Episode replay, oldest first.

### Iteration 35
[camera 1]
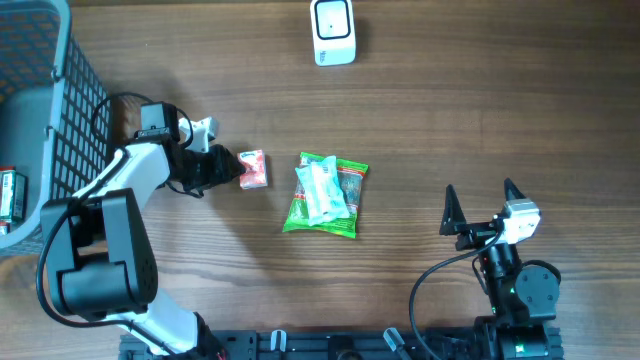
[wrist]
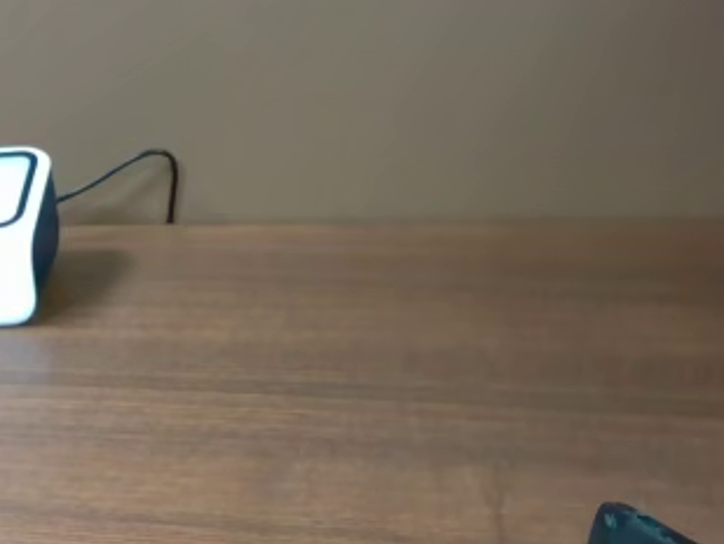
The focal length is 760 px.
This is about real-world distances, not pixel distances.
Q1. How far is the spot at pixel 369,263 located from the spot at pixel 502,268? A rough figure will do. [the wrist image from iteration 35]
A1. 9 centimetres

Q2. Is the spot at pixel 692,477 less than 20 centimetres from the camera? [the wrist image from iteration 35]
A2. Nope


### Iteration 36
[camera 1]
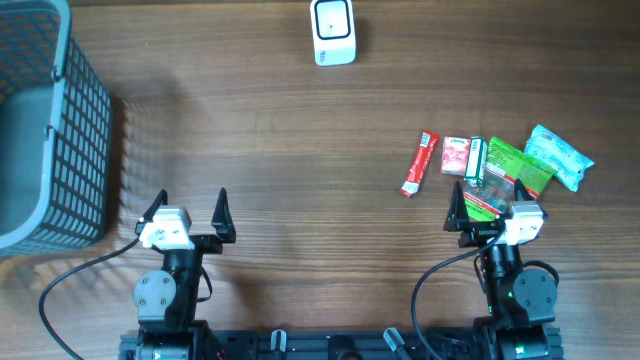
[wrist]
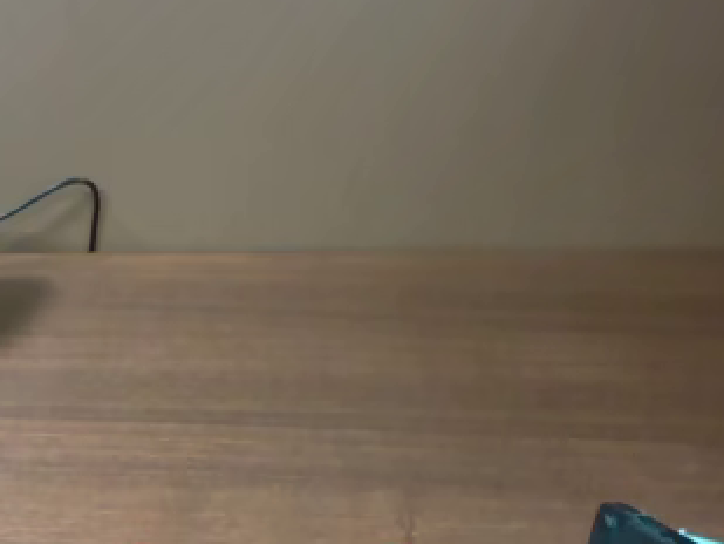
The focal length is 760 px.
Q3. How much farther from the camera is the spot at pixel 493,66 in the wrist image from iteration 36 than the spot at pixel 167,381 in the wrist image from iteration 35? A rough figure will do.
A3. 18 centimetres

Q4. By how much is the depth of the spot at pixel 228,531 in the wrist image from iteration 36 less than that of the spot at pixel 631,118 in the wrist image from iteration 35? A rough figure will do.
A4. 25 centimetres

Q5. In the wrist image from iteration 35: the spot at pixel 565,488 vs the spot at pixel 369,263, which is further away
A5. The spot at pixel 369,263

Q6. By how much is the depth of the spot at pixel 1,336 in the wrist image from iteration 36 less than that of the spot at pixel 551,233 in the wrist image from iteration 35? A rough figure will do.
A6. 12 centimetres

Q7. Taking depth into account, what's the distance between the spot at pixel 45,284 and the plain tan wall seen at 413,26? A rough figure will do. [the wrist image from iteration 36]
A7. 34 centimetres

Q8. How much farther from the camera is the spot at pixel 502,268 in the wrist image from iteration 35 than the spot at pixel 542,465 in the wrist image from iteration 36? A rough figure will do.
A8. 14 centimetres

